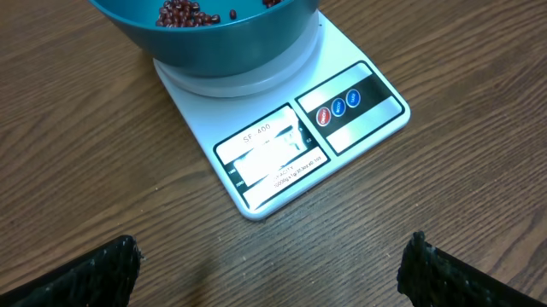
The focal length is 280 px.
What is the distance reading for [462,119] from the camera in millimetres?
223

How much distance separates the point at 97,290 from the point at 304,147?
15.2 centimetres

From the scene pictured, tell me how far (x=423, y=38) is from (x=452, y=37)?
0.087ft

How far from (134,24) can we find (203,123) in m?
0.083

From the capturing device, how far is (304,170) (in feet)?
0.649

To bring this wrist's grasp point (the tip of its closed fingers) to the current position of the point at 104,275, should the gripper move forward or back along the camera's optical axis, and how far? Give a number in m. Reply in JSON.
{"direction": "back", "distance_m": 0.018}

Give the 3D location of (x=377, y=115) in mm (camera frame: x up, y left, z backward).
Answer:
(29, -78, -211)

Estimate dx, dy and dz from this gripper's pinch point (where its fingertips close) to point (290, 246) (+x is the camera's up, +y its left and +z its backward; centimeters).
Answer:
(-3.1, -1.2, -9.8)

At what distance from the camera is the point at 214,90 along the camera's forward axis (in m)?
0.209

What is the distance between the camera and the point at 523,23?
10.17 inches

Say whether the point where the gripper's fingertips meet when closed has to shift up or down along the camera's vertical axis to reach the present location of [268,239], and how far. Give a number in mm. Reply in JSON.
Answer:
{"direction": "down", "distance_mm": 26}

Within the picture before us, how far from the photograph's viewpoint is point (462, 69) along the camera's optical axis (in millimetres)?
242

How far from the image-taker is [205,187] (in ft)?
0.701

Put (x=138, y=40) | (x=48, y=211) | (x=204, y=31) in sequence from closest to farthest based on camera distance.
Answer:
(x=204, y=31), (x=138, y=40), (x=48, y=211)

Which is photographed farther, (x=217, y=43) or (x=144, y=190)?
(x=144, y=190)

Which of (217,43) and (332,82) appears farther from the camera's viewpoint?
(332,82)

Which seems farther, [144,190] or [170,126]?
[170,126]

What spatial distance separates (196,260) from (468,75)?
0.270 m

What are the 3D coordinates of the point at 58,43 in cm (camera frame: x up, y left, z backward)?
(11.5, 22.4, -28.5)

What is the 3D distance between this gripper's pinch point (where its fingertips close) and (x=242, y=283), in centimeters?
10.7

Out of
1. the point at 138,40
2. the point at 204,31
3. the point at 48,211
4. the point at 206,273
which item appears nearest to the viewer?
the point at 204,31

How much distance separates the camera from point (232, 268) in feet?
0.623

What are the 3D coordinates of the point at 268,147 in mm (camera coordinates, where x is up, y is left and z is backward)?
(5, 4, -203)

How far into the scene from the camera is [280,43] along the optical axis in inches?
7.26

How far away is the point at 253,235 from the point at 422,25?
251 millimetres

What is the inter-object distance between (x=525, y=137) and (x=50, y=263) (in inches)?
14.51

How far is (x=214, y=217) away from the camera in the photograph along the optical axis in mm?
204
